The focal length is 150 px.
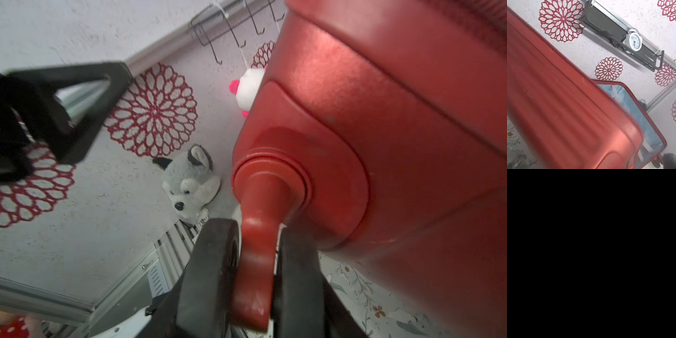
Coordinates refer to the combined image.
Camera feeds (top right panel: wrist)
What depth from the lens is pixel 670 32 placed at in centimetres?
74.5

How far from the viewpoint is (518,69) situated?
23.7 centimetres

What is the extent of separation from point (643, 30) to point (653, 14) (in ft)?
0.261

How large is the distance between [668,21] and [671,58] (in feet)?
0.744

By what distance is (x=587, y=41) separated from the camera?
726mm

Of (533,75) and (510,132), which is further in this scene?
(510,132)

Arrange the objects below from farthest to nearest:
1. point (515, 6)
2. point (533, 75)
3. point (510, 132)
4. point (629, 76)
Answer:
point (629, 76) > point (515, 6) > point (510, 132) > point (533, 75)

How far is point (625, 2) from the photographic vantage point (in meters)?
0.632

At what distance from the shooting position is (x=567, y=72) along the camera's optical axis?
0.714 ft

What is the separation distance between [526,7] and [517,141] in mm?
453

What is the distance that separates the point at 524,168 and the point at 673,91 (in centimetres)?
108.9

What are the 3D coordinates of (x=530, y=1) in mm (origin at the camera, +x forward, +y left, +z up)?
(571, 231, 297)

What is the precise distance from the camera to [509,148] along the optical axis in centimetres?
45.8

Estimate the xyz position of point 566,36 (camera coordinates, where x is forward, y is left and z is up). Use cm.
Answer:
(68.7, 11.1, 20.7)

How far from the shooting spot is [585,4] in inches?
22.59

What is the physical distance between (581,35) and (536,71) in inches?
20.29

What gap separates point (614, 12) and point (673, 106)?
0.708 m

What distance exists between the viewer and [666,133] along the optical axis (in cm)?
97.2

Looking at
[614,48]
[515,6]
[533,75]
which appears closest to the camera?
[533,75]

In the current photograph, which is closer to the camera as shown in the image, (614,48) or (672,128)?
(614,48)

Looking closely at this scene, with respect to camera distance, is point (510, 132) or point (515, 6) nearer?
point (510, 132)

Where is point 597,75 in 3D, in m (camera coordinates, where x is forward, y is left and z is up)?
(0.873, -0.037, 0.052)

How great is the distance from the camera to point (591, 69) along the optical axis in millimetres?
842
